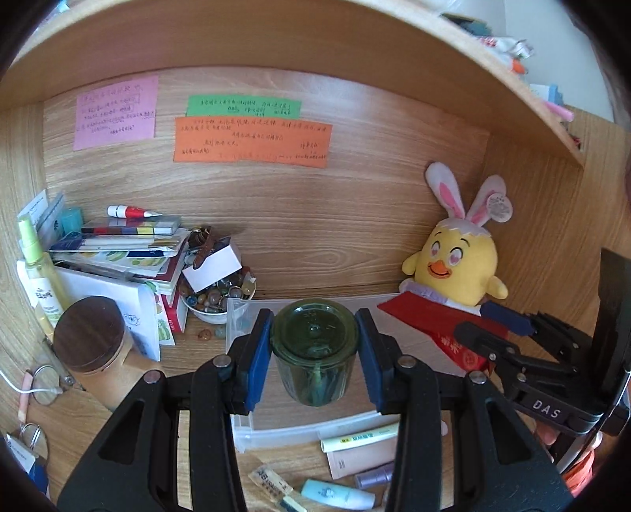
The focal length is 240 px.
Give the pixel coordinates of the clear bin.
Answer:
(240, 327)

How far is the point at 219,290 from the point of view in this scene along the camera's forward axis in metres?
0.301

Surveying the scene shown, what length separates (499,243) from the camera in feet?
1.167

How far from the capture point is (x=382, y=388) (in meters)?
0.071

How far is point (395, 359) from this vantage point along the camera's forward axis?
0.265 ft

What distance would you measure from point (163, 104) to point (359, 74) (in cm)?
24.2

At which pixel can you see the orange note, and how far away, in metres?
[252, 142], 0.284 metres

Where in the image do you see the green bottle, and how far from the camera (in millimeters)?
(313,350), 105 millimeters

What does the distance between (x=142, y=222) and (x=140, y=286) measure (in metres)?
0.119

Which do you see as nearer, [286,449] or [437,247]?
[286,449]

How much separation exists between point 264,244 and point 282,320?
26.8 centimetres

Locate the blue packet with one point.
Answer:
(23, 464)

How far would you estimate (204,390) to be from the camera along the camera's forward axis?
2.45 inches

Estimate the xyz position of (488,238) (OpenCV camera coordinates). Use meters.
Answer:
(0.283, -0.029, 0.325)

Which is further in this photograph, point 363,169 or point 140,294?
point 363,169

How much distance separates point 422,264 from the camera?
40.0cm

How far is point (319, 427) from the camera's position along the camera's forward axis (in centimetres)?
16.2

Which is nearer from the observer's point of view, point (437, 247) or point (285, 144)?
point (285, 144)

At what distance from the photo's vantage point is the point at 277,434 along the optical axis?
0.496 ft

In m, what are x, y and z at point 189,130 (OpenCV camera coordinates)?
(-0.161, -0.160, 0.251)

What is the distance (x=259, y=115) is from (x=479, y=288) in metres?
0.408
